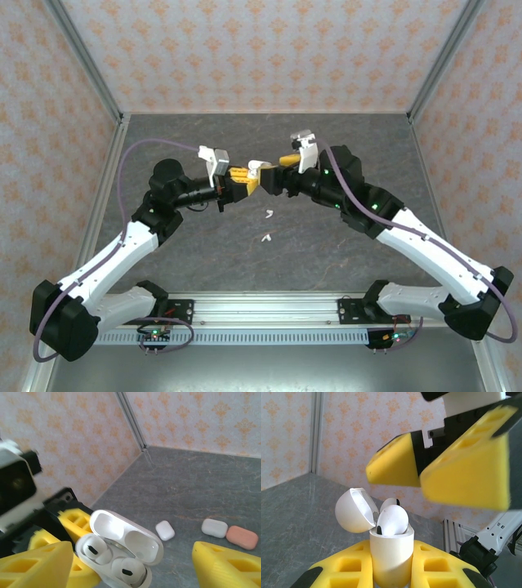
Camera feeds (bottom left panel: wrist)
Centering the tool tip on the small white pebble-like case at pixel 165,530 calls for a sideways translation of 9.7 centimetres to the right.
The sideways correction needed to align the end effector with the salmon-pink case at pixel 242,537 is 25.9 centimetres to the right.
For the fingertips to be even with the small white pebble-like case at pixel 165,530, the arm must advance 29.6 centimetres.
